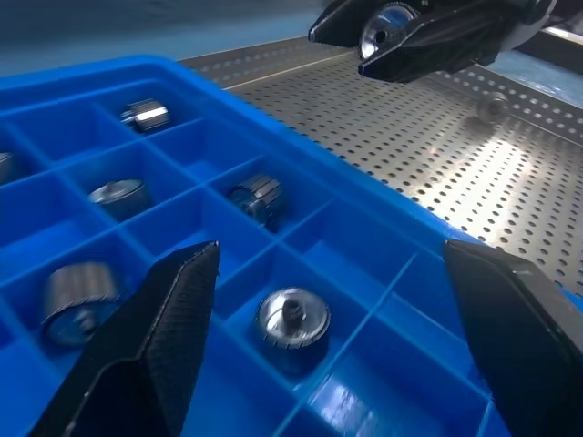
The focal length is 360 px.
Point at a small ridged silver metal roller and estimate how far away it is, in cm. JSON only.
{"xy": [82, 296], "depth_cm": 13.8}
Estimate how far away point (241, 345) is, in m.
0.14
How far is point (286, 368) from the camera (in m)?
0.16
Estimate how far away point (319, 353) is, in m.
0.16
